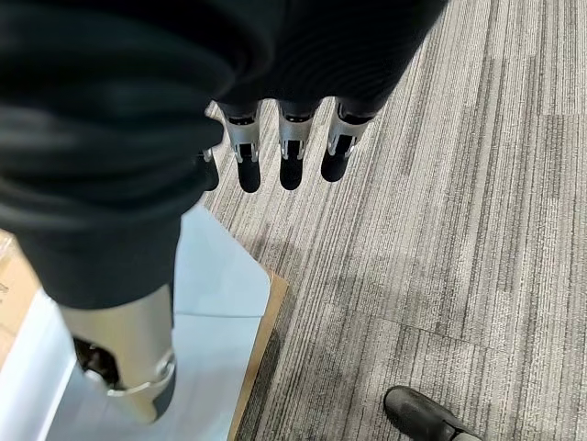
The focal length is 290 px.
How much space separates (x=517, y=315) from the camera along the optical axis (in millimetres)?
490

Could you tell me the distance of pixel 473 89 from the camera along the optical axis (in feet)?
2.153

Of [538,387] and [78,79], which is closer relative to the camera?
[78,79]

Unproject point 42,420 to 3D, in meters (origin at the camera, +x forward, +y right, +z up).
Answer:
(0.129, -0.107, -0.084)

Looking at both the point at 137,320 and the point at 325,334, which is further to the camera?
the point at 325,334

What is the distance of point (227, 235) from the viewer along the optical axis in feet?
1.059

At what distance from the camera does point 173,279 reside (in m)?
0.069

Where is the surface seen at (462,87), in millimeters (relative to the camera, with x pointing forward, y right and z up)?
(667, 420, 337)

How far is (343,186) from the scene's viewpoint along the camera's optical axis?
0.688m

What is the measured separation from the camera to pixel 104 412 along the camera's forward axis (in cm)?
16.3

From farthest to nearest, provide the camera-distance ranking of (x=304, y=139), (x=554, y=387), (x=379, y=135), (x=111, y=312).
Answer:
(x=379, y=135), (x=554, y=387), (x=304, y=139), (x=111, y=312)

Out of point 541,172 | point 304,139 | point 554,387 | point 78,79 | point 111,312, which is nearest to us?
point 78,79

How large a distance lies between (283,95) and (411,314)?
0.553 metres

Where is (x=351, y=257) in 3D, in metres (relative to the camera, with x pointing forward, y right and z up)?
(0.616, 0.154, -0.049)

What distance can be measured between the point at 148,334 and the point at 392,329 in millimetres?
554

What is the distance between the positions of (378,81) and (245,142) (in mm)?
92

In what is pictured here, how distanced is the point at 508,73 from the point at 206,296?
2.620 feet

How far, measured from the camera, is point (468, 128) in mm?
629

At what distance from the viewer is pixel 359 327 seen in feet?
1.848

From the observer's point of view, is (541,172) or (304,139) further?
(541,172)

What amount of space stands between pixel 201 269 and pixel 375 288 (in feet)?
1.358

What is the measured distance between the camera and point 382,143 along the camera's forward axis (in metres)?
0.690

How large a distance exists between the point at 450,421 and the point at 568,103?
2.128ft
